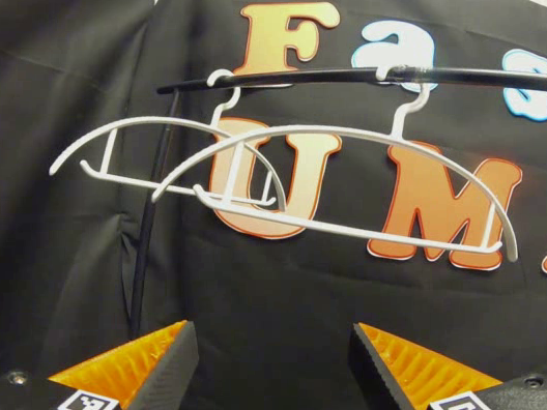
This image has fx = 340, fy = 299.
**Question:** Identify the one closer to the camera: the black upright post at <146, 224> or point <233, 229>.
**Answer:** the black upright post at <146, 224>

**Question:** From this vantage point, how far off is the black rail at <499, 81>? I need it in millimetres.
**Answer:** about 231 mm

**Question:** How far from the black rail at <499, 81> is point <47, 137>? I need it in millimetres.
**Answer:** about 779 mm

**Question:** Depth to point <399, 204>, please. I need it in millimetres.
**Answer:** about 718 mm

**Question:** Tell me the distance from the camera to point <385, 152>. I need it in millimetres.
**Answer:** about 738 mm

**Question:** Tell me how far it is between the black upright post at <146, 224> and point <233, 229>. I need it in millimetres.
**Answer:** about 328 mm

**Question:** Point <47, 137> vs point <379, 8>: is the first one nearer the camera? (yes/no)
**Answer:** yes

**Question:** What is the true 3D distance from point <406, 21> to point <385, 152>? I need it in millimetres.
**Answer:** about 438 mm

